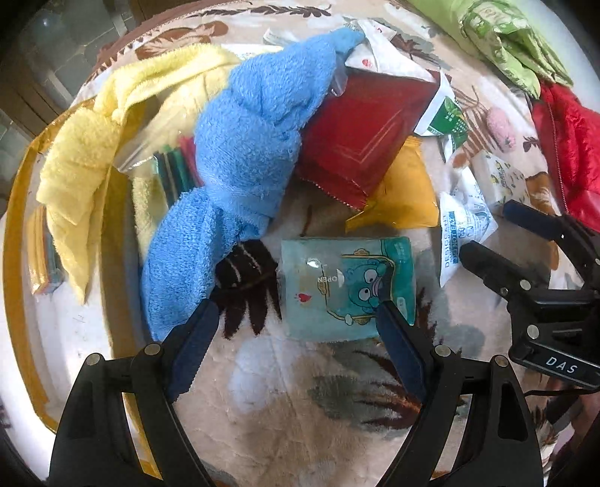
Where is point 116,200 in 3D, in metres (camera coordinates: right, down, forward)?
(-0.098, -0.024, 0.095)

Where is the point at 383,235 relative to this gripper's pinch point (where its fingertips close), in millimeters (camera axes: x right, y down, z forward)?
(56, -41, 11)

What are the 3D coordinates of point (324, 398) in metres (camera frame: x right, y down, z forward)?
(0.016, 0.092, 0.117)

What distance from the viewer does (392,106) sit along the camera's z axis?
0.384 ft

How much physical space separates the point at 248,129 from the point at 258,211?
0.038 meters

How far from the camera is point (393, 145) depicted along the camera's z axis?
0.118m

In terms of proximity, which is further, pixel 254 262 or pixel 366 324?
pixel 254 262

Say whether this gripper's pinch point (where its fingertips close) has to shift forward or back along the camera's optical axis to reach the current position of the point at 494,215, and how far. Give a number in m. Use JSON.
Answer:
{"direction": "forward", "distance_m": 0.022}

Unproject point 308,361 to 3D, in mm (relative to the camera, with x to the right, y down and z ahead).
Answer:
(7, 68, 123)

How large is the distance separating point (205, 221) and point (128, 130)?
0.085m

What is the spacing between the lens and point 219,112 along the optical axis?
86mm

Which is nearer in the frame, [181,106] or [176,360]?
[176,360]

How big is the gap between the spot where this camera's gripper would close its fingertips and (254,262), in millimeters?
35

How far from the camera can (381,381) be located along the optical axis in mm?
120

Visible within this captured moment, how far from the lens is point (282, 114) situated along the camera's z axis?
0.314ft

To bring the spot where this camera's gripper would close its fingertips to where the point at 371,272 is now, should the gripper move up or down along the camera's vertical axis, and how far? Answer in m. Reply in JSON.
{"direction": "up", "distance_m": 0.021}

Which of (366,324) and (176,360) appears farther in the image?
(366,324)

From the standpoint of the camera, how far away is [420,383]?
6.0 centimetres

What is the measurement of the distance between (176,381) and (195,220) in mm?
73

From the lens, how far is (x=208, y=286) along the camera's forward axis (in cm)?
10.8

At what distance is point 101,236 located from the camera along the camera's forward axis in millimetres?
84

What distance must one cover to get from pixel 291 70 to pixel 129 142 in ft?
0.323

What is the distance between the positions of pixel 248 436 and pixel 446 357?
0.417 ft

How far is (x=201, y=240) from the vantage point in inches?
4.12

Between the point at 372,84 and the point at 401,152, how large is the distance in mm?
52
